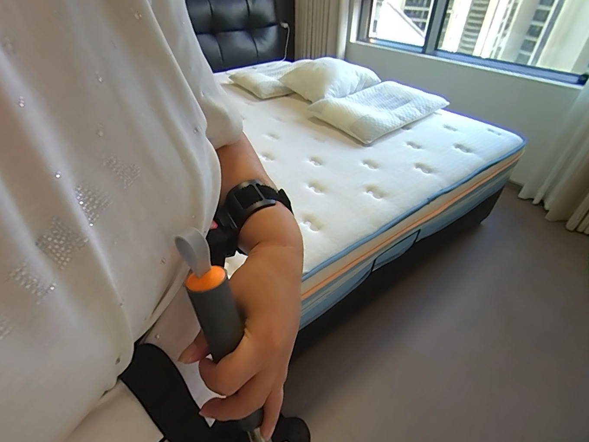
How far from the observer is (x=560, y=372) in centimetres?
126.7

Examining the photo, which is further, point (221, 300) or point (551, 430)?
point (551, 430)

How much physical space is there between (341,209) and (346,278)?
0.219 metres

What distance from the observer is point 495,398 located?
1.222 m

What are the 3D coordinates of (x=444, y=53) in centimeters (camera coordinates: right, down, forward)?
(109.6, -122.2, 225.4)

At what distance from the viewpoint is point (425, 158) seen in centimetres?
126.5

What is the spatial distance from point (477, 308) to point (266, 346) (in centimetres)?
167.2

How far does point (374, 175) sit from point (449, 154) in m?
0.407

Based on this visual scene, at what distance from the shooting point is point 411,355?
1.388m

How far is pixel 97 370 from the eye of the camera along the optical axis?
0.504 feet

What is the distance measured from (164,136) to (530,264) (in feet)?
6.633

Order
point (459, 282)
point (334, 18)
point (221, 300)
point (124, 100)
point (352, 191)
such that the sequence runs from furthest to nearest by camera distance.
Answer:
point (334, 18)
point (459, 282)
point (352, 191)
point (221, 300)
point (124, 100)

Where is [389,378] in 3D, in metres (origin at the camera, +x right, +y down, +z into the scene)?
(0.409, 0.677, 1.323)

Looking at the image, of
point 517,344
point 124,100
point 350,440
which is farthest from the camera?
point 517,344

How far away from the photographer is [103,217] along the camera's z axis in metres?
0.160

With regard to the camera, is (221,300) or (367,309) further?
(367,309)

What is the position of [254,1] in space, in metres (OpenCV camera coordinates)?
(-0.297, -1.649, 2.315)

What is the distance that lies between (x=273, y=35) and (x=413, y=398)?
8.737 feet

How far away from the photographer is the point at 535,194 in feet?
6.459

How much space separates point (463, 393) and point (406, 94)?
143.8 centimetres

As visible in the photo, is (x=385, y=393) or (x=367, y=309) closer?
(x=385, y=393)

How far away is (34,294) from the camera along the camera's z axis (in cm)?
13.2

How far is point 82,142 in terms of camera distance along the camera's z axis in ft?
0.502
